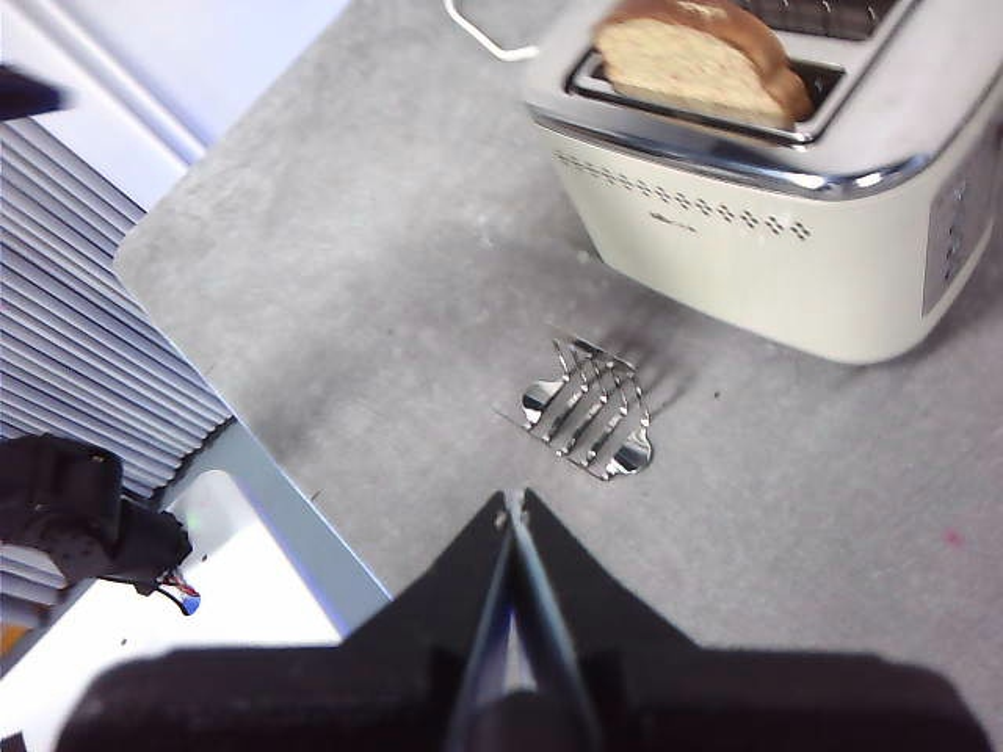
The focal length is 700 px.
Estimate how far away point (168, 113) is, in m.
1.204
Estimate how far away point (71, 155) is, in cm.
121.6
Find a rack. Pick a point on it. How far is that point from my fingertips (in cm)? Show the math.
Where the fingertips would meet: pixel (519, 543), depth ≈ 12.3 cm
Rack: pixel (588, 408), depth ≈ 51.4 cm
Ahead = object depth − fingertip depth = 51.4 − 12.3 = 39.1 cm
Right of the fingertips ≈ 5.3 cm
Down from the fingertips ≈ -0.4 cm
Total distance = √(ahead² + right² + down²) = √(39.1² + 5.3² + (-0.4)²) = 39.5 cm
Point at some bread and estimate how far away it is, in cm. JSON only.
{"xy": [698, 60], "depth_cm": 33.3}
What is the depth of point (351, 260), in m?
0.699
